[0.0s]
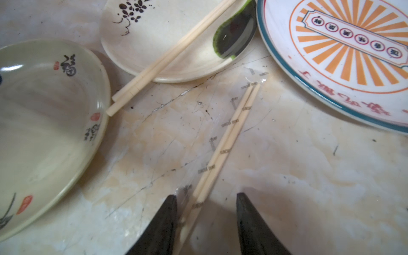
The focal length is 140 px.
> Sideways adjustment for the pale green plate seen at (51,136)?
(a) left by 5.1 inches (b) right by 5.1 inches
(a)
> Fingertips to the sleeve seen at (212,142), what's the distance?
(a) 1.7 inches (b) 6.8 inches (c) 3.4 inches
(a)
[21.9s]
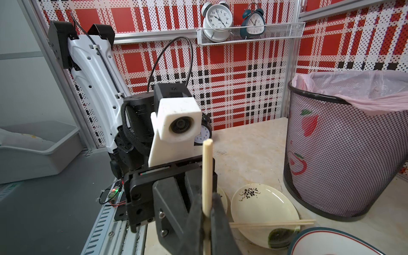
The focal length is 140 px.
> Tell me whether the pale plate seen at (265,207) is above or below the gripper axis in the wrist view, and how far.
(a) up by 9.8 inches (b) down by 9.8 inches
(b)
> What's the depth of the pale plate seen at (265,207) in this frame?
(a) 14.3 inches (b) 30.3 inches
(a)
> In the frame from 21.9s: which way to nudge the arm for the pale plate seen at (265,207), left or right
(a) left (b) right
(b)
